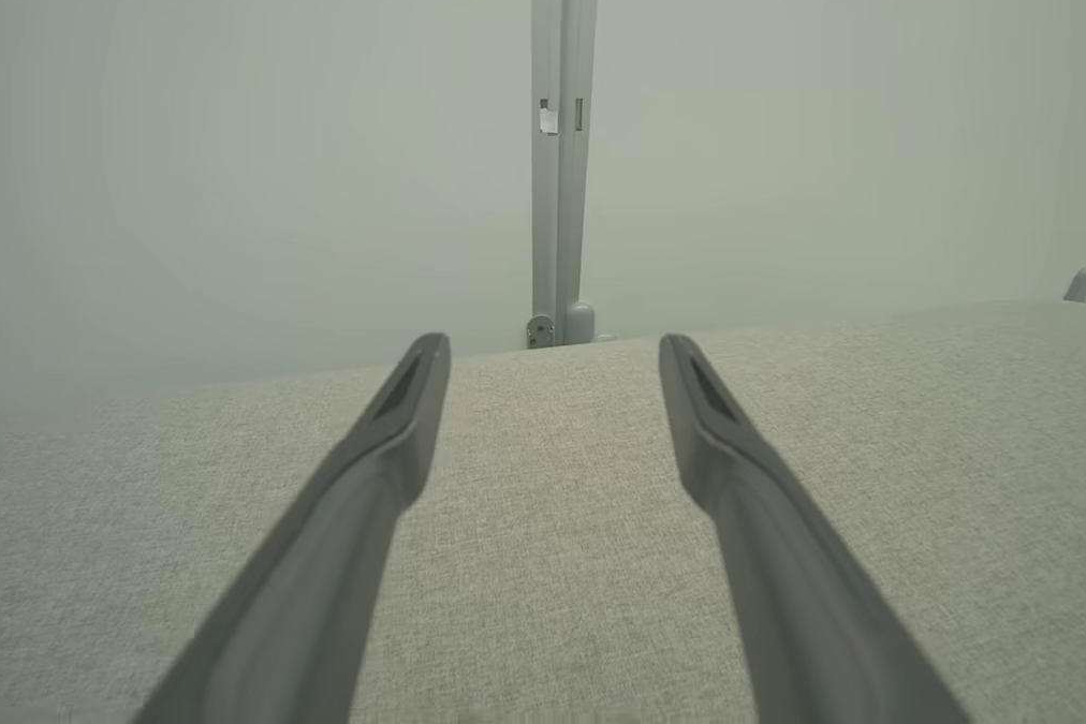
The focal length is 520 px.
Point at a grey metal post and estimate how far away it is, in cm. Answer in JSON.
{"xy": [557, 145], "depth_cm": 60.1}
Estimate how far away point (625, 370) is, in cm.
34.7
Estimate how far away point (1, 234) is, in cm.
50.1
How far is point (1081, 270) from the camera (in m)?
0.882
